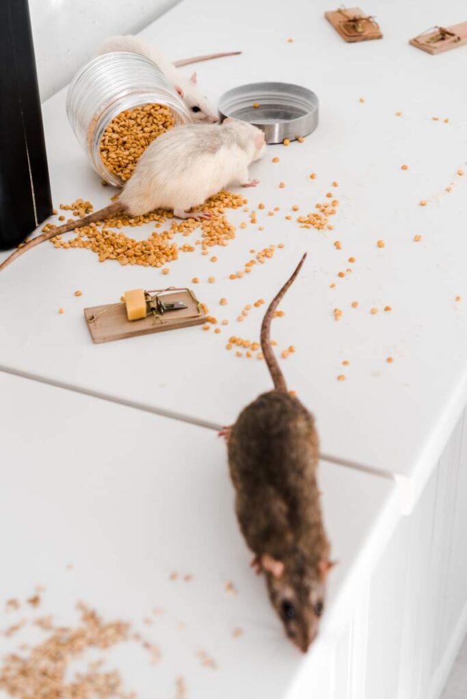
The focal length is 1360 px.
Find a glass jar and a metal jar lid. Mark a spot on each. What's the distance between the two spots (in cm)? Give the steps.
Glass jar: pixel (114, 98), depth ≈ 128.9 cm
Metal jar lid: pixel (273, 109), depth ≈ 147.7 cm
Difference across the image ≈ 15.8 cm
Depth difference = 147.7 - 128.9 = 18.8 cm
Total distance = √(difference across the image² + depth difference²) = √(15.8² + 18.8²) = 24.6 cm
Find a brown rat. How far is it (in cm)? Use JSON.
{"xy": [283, 497], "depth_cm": 93.1}
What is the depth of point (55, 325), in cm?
115.4
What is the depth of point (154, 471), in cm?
102.4
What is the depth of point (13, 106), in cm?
118.6
